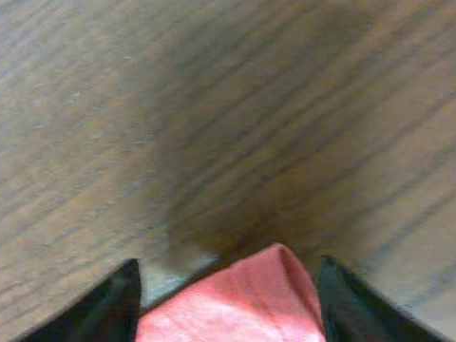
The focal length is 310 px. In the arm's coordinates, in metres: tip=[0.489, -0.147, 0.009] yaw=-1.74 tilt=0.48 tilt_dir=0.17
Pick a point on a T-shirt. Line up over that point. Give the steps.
T-shirt: at (239, 294)
Going straight down, the gripper lands at: (232, 271)
Gap right in the image: about 0.002 m
Gap up in the image: about -0.008 m
Image right, in the arm's axes = (cos(yaw), sin(yaw)) = (cos(-1.74), sin(-1.74)) = (-0.168, -0.986)
Image up, in the arm's axes = (-sin(yaw), cos(yaw)) = (0.986, -0.168)
Move = gap right * image right + gap up * image up = 0.002 * (-0.168, -0.986) + (-0.008) * (0.986, -0.168) = (-0.008, -0.001) m
New position = tip + move = (0.489, -0.147) + (-0.008, -0.001) = (0.481, -0.148) m
Length of the move = sqrt((-0.008)^2 + (-0.001)^2) = 0.008 m
Lined up to begin with (within 0.02 m)? 0.008 < 0.02, so yes
